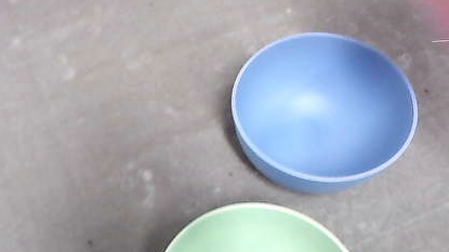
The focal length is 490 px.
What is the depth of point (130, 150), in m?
0.498
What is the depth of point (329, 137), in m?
0.471
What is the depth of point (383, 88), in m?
0.436
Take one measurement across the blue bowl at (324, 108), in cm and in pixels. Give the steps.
True span ≈ 15.2 cm
Edge pixels: (240, 142), (405, 77)
Span in the image = √((405 - 240)² + (142 - 77)²) = 177 px
